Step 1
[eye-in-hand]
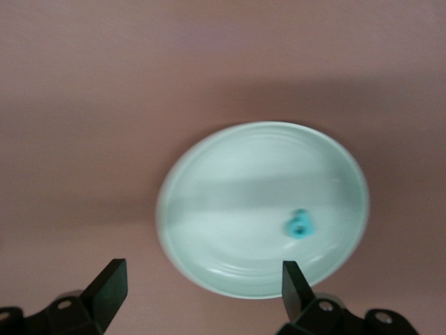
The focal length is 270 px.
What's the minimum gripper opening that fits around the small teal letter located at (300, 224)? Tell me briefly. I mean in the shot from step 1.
For the small teal letter located at (300, 224), the width is 1.1 inches.
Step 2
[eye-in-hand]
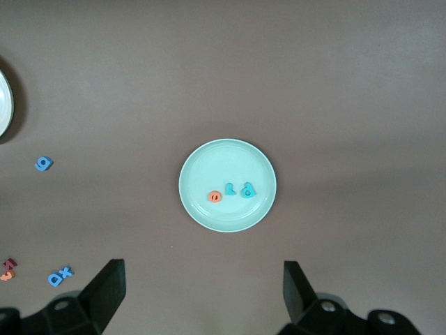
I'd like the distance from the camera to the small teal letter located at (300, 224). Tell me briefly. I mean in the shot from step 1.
The small teal letter located at (300, 224) has a depth from the camera of 11.1 inches.
